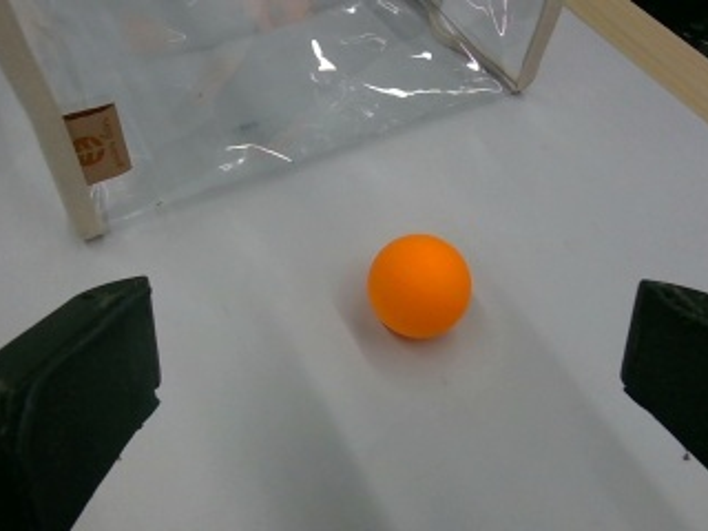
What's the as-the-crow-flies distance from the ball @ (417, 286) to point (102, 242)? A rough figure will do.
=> approx. 134 mm
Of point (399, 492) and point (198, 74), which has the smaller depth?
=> point (399, 492)
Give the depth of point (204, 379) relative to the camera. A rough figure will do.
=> approx. 177 mm
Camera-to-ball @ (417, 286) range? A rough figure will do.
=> approx. 171 mm
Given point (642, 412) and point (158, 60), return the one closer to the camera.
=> point (642, 412)
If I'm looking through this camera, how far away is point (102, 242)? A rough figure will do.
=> approx. 202 mm
